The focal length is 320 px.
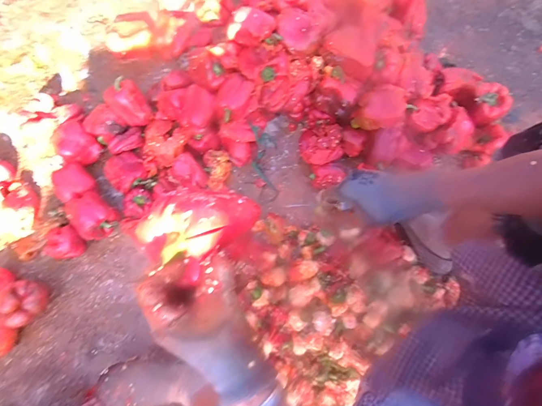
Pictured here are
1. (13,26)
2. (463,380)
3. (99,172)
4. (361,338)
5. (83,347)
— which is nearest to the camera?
(463,380)

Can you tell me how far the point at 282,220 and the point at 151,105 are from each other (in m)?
0.466

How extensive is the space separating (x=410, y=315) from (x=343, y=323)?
0.152 meters

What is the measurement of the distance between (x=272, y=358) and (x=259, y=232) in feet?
0.922

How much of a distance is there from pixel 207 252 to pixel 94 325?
0.616m

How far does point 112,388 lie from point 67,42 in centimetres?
96.7

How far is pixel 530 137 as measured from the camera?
391mm

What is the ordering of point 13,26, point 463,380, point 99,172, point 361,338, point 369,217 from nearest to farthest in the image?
point 369,217 < point 463,380 < point 361,338 < point 99,172 < point 13,26

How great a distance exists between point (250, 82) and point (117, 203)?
46.3cm

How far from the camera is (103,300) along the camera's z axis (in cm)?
75.7

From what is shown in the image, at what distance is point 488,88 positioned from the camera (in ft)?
2.616

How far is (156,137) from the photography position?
2.643 feet

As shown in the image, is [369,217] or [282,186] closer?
[369,217]

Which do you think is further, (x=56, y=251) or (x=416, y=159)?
(x=416, y=159)

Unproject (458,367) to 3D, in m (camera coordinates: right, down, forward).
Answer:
(0.276, 0.243, 0.469)

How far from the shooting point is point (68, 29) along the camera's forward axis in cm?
98.1

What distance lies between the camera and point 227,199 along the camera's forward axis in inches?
12.62

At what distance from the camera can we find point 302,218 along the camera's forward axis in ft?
2.678

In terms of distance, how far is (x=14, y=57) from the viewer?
93.9 centimetres

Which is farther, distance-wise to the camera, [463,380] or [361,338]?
[361,338]

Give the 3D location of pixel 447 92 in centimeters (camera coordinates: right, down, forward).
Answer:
(46.4, -29.1, 83.8)

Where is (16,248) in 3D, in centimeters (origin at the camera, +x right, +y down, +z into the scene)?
(-61.1, 11.1, 76.7)

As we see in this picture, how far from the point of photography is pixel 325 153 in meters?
0.782
